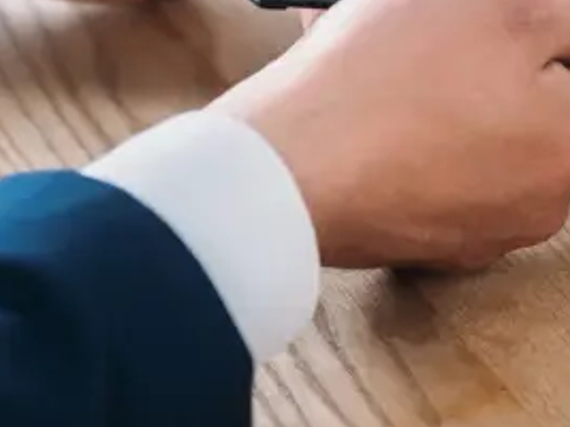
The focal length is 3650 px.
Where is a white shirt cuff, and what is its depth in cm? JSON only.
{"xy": [229, 218], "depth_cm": 98.9}
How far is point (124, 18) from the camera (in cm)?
119.5
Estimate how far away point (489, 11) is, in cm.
104.3
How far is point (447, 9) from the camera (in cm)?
103.8
